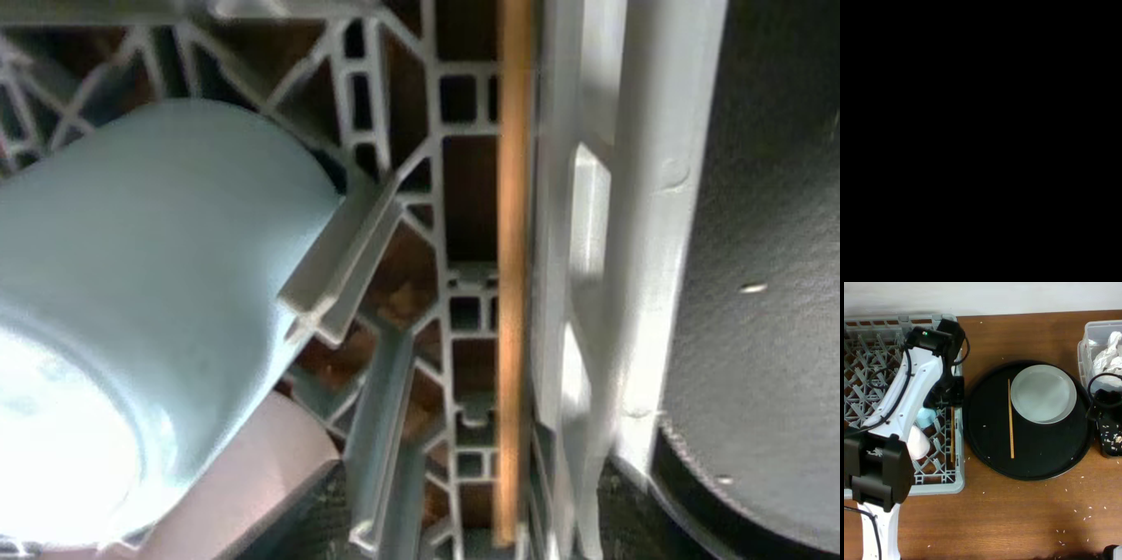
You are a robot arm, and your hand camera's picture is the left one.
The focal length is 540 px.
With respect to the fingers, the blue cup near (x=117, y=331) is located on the left.
